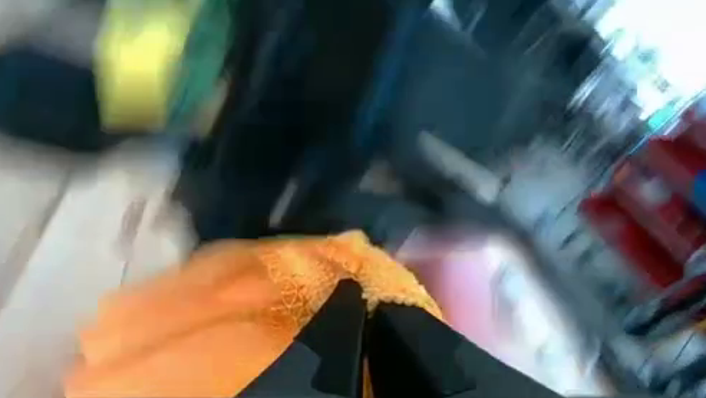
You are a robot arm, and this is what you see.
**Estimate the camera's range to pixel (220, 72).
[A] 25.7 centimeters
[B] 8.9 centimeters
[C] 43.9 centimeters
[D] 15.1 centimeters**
[D] 15.1 centimeters

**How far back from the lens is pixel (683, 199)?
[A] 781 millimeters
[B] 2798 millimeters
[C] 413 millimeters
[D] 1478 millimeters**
[B] 2798 millimeters

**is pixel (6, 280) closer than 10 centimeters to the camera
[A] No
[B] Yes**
[A] No

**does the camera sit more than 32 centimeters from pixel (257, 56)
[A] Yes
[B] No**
[B] No

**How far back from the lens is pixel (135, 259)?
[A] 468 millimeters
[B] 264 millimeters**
[B] 264 millimeters

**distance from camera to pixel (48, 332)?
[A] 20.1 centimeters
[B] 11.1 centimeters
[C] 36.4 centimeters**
[A] 20.1 centimeters

